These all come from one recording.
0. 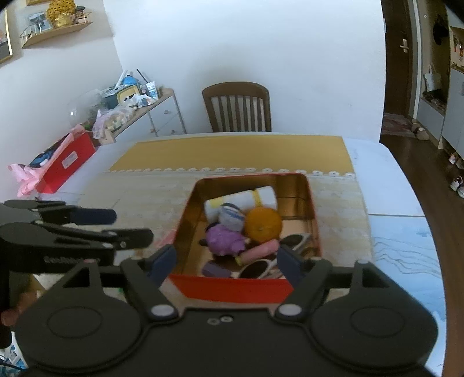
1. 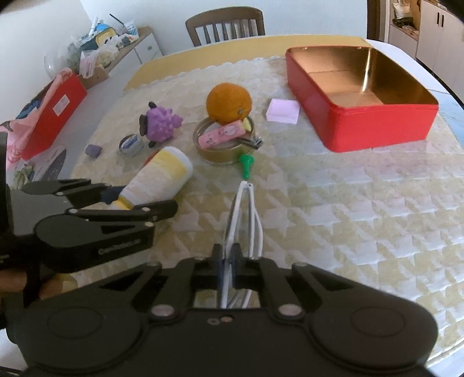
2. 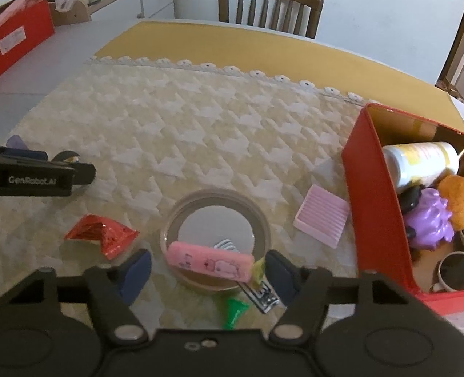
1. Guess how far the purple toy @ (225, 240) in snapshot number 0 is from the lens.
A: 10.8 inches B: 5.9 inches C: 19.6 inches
A
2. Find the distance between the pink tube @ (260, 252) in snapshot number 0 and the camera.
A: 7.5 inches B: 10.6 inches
B
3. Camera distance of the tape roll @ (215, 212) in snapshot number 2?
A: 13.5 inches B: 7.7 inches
B
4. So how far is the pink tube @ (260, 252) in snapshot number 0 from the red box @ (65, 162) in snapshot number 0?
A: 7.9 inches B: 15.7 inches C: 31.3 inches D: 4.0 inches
C
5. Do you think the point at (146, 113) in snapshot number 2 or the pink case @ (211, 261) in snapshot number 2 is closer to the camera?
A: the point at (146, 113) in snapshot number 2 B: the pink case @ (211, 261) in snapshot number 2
B
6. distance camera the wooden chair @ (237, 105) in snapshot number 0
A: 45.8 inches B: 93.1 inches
A
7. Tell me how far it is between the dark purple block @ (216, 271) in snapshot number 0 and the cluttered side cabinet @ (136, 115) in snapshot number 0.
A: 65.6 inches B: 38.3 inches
B
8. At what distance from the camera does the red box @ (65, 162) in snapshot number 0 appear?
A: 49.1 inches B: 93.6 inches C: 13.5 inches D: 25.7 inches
D
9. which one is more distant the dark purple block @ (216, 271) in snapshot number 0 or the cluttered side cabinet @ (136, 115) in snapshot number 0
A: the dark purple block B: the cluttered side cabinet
B
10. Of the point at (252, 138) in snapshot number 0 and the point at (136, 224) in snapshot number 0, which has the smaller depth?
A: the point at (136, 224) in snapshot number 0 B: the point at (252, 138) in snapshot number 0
A
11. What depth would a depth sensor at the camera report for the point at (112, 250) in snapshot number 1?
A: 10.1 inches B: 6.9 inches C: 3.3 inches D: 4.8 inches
D
